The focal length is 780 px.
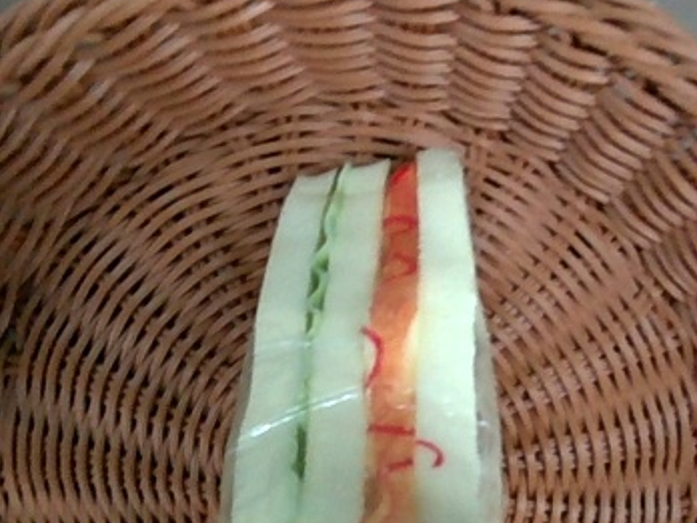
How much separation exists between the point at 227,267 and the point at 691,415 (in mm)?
144

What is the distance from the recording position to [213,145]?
0.229m

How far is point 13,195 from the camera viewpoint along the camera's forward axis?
21.6 centimetres

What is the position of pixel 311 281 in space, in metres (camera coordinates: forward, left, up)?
(0.184, 0.008, -0.005)

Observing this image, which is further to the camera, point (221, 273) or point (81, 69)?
point (221, 273)

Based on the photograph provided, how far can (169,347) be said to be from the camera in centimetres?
23.2

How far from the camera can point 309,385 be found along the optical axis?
163 millimetres

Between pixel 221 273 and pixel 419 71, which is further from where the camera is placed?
pixel 221 273

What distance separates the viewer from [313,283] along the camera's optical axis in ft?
0.601

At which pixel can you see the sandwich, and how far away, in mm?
(367,469), 148 mm

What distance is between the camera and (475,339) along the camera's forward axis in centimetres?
17.4

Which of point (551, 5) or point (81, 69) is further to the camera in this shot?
point (81, 69)

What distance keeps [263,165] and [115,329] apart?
0.065m

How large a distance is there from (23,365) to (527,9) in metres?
0.174

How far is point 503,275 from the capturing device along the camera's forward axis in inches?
8.71

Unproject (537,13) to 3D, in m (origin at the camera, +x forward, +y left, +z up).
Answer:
(0.177, -0.044, 0.057)

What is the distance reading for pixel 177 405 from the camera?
0.234 metres

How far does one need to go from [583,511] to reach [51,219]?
0.178 m
